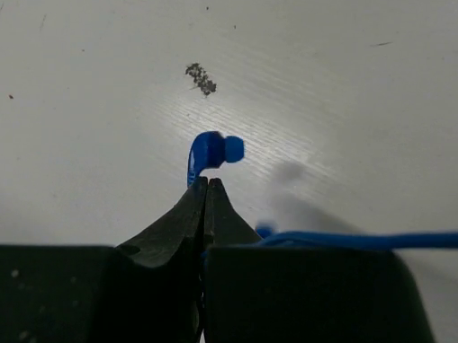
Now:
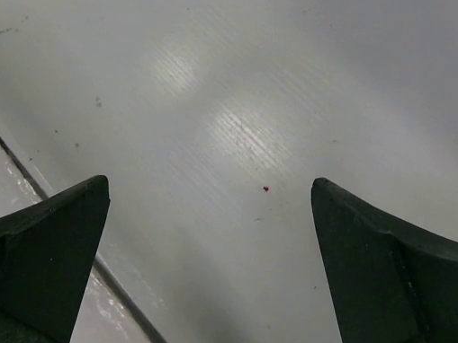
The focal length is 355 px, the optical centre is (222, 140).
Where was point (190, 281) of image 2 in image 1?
out of view
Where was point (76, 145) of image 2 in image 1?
out of view
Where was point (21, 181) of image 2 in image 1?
out of view
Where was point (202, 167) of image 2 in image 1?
out of view
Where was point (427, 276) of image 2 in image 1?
on the gripper
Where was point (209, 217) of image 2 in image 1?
out of view
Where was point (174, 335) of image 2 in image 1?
out of view
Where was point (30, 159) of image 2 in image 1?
out of view
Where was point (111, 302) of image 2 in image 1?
out of view
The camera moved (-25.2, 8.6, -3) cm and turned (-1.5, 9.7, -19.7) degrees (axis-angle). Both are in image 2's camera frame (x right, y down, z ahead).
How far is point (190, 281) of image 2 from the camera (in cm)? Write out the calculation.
In image 1: out of view, so can't triangulate
Depth by eye ≈ 25.4 cm
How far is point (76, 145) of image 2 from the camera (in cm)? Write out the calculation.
In image 1: out of view, so can't triangulate
Depth by eye ≈ 29.2 cm
